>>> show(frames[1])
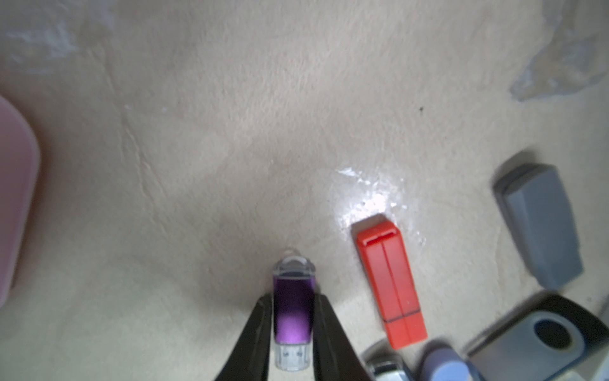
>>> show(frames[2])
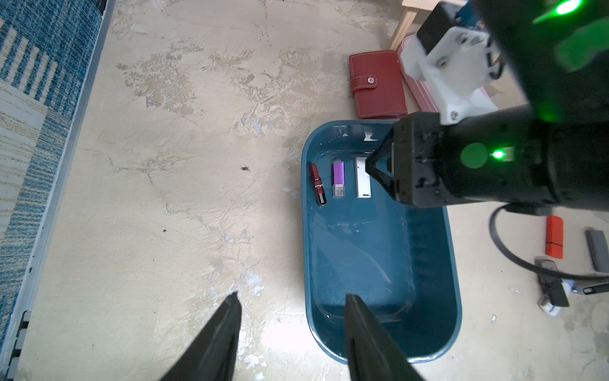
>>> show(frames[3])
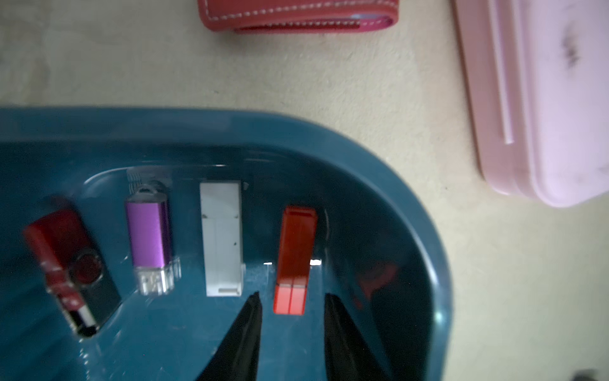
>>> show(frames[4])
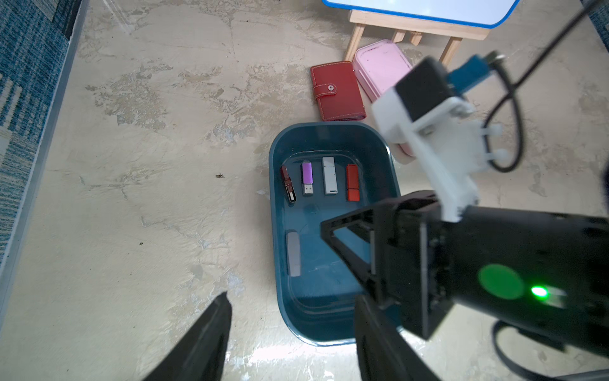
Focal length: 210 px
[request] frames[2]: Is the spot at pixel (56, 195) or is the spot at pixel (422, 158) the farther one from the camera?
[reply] The spot at pixel (56, 195) lies farther out.
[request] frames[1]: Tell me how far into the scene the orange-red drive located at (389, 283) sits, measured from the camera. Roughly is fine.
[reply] About 8 cm from the camera.
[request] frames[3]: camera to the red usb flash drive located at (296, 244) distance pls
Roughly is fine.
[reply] I'd estimate 10 cm.
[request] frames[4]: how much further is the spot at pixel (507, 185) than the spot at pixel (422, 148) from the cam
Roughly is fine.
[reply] Something like 24 cm.
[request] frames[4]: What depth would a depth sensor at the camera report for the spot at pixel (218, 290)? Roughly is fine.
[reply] 28 cm from the camera.
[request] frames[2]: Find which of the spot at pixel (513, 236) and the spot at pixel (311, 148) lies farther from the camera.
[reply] I think the spot at pixel (513, 236).
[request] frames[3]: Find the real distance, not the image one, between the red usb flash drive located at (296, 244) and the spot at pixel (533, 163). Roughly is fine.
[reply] ~10 cm
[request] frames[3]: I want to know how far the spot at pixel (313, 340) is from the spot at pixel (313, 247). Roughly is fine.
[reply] About 6 cm.
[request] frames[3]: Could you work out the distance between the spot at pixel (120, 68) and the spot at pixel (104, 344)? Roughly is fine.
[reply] 13 cm or so.
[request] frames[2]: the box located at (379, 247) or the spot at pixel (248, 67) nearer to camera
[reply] It's the box located at (379, 247).
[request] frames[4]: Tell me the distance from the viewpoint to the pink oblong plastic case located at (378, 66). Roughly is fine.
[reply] Its depth is about 36 cm.
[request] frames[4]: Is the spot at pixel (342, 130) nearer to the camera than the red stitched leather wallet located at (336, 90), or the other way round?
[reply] Going with the spot at pixel (342, 130).
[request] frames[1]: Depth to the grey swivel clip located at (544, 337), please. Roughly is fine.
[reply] The camera is 9 cm from the grey swivel clip located at (544, 337).
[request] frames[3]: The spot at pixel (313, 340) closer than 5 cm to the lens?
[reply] no
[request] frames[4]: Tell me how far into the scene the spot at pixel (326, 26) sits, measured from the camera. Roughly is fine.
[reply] It's about 42 cm away.
